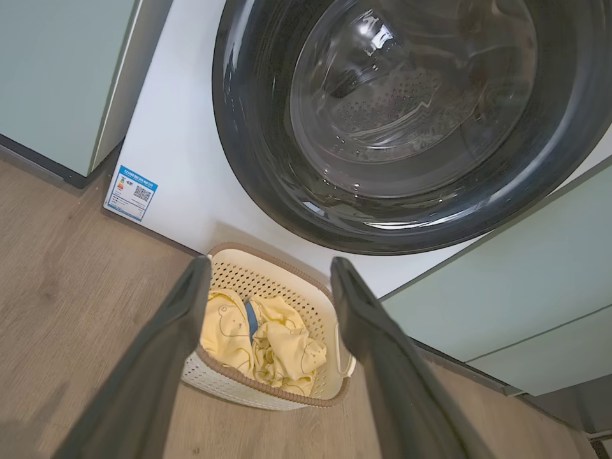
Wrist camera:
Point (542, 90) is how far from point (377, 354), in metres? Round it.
0.46 metres
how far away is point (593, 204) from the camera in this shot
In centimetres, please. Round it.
52 centimetres
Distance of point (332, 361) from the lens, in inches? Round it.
22 inches
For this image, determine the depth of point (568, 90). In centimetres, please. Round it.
38 centimetres
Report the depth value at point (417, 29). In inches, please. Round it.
15 inches
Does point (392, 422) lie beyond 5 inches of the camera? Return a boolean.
false
